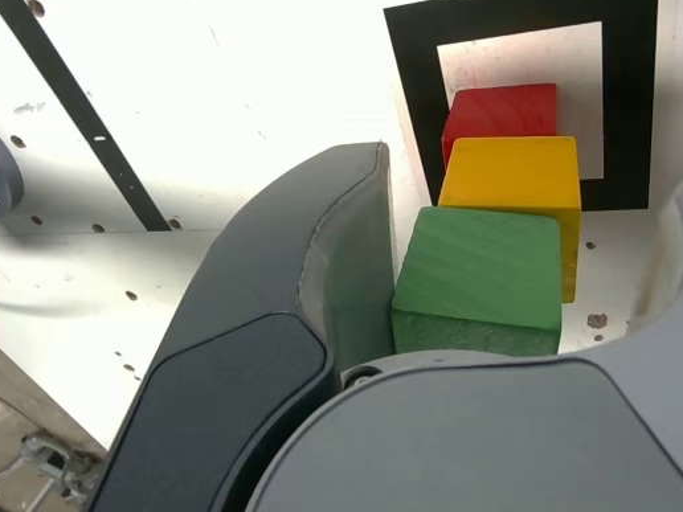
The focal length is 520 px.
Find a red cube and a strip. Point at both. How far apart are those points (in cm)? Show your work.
Red cube: pixel (502, 111), depth ~ 19.6 cm
Strip: pixel (32, 36), depth ~ 25.4 cm
Difference across the image ~ 22.5 cm
Depth difference = 25.4 - 19.6 = 5.8 cm
Distance = sqrt(difference across the image**2 + depth difference**2) = sqrt(22.5**2 + 5.8**2) = 23.2 cm
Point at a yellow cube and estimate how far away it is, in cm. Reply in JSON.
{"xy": [497, 173], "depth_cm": 16.1}
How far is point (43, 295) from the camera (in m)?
0.416
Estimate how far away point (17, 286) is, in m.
0.417
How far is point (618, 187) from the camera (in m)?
0.226
